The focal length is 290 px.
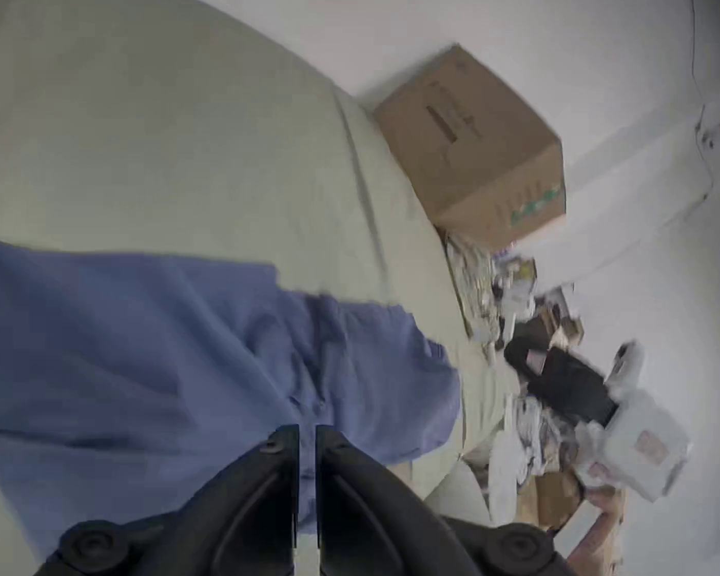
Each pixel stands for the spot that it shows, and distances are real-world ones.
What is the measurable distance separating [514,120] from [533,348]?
2.706 feet

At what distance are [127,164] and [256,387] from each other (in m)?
0.21

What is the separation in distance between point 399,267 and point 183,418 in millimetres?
409

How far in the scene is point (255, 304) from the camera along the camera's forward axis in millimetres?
214

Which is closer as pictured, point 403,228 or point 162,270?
point 162,270

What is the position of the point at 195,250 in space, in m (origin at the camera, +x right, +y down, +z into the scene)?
(-0.124, -0.030, 0.197)

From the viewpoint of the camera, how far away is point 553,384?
221mm

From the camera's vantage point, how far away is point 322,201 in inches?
15.13

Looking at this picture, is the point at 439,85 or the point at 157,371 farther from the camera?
the point at 439,85

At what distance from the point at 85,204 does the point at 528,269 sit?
3.12 m

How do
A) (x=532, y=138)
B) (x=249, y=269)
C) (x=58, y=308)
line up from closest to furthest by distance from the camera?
(x=58, y=308) → (x=249, y=269) → (x=532, y=138)

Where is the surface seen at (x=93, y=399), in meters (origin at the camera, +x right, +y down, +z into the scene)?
(-0.131, 0.056, 0.096)

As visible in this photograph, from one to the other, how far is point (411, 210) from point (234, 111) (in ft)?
1.70

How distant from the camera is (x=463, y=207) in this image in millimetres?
864

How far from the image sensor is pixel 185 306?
159 mm

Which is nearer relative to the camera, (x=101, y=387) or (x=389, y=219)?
(x=101, y=387)

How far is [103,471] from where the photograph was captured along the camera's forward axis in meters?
0.08

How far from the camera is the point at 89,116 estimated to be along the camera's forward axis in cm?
14.8

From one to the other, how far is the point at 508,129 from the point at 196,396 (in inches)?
39.27

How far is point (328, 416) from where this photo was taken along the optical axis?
0.22m

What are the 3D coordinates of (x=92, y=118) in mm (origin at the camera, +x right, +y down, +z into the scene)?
(-224, -157, 150)

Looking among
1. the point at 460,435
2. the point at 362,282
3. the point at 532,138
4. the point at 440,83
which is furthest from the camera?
the point at 440,83

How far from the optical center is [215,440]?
0.14 m
